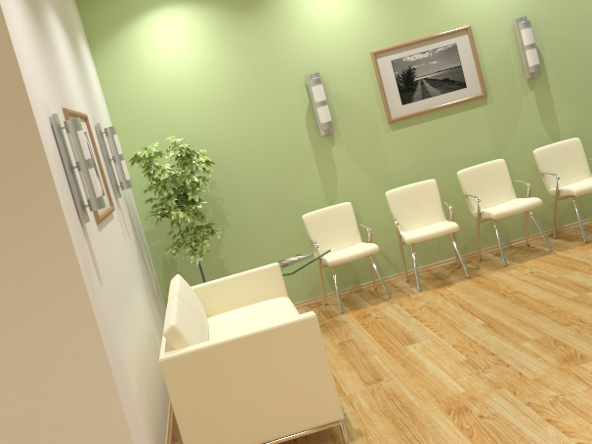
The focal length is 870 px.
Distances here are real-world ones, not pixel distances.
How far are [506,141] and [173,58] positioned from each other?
3.29 meters

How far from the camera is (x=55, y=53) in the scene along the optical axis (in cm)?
533

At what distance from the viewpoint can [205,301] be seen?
653cm

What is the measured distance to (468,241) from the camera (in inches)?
335

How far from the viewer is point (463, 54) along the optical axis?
8.33 m

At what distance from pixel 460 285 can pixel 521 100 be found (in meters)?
2.08

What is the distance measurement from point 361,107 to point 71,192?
14.2 feet

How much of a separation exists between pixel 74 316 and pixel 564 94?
5.98 m

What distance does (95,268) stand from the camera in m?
4.49

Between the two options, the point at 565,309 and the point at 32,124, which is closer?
the point at 32,124

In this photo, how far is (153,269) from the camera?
807cm

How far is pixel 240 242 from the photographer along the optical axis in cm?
824

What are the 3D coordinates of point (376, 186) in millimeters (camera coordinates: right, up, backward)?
(772, 337, -8349)

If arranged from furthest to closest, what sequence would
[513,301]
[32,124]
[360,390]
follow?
1. [513,301]
2. [360,390]
3. [32,124]

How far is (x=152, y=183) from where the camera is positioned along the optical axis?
24.0ft

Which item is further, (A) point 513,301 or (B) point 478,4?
(B) point 478,4

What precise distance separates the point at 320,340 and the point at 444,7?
4.68m

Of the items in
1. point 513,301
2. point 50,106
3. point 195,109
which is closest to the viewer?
point 50,106

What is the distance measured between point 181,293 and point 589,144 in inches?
188

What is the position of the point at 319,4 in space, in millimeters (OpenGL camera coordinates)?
(222, 2038, -8129)

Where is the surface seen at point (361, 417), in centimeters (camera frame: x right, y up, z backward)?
(38, -114, -505)

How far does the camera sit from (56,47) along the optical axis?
17.9ft
